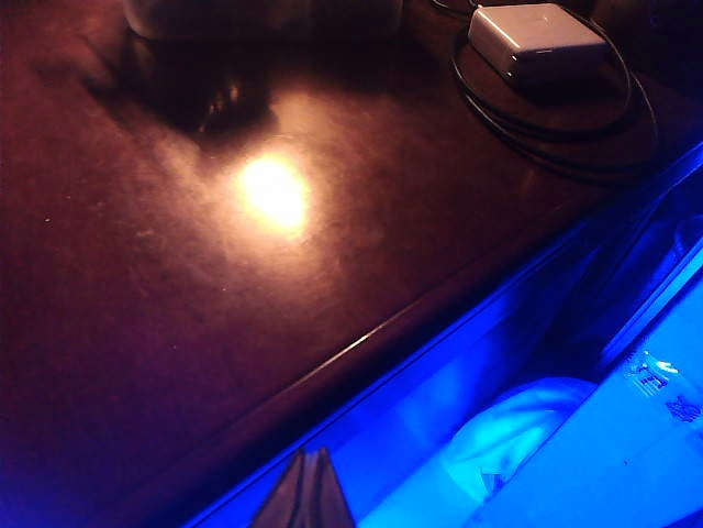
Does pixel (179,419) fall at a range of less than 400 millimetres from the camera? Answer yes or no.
yes
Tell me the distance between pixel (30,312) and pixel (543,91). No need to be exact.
354 millimetres or so.
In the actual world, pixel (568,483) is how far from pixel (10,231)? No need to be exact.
Looks like 548 millimetres.
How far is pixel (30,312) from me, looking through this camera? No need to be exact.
I'd say 215 millimetres.
